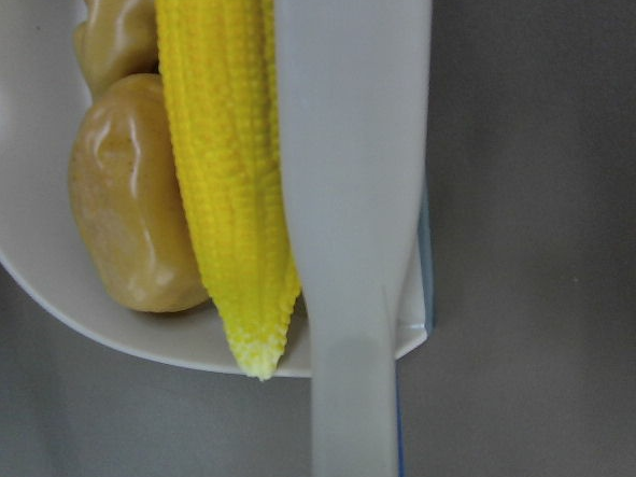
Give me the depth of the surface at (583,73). 15.7cm
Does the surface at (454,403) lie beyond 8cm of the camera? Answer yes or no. Yes
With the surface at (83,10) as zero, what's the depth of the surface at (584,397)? -4.4cm
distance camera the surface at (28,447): 35.1cm
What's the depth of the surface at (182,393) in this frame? 26.9cm
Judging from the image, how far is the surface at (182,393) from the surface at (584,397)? 19.4cm
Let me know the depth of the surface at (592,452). 18.1cm
